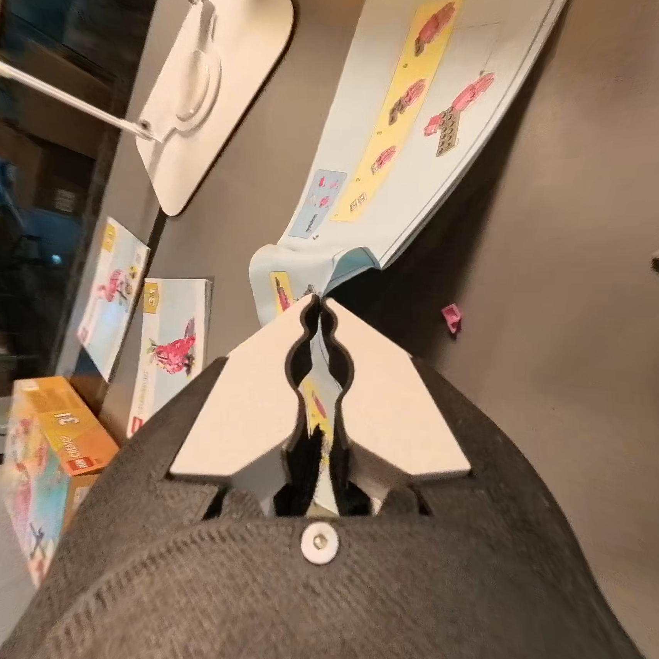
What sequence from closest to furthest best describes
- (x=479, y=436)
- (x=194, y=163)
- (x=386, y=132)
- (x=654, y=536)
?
(x=479, y=436), (x=654, y=536), (x=386, y=132), (x=194, y=163)

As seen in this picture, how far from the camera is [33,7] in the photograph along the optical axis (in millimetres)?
2548

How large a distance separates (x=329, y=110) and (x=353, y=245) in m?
0.115

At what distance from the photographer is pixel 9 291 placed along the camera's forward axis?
10.263 ft

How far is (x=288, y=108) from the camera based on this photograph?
253 millimetres

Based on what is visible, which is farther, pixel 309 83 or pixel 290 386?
pixel 309 83

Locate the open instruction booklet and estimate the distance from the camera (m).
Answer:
[427, 129], 0.190 m

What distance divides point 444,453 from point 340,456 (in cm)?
15.4

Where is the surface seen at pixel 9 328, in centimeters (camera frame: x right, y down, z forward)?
(-316.9, -0.6, 301.5)

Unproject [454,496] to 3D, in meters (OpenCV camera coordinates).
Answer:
(0.024, 0.033, 0.061)

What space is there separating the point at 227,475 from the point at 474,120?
0.212 m

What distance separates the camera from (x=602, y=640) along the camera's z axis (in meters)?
0.044

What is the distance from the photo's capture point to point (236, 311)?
283mm

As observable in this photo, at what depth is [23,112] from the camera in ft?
6.089

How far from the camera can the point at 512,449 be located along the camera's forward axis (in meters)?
0.070

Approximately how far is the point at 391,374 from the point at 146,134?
1.311 feet

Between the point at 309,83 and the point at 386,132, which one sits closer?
the point at 386,132

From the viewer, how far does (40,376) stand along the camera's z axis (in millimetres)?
2775
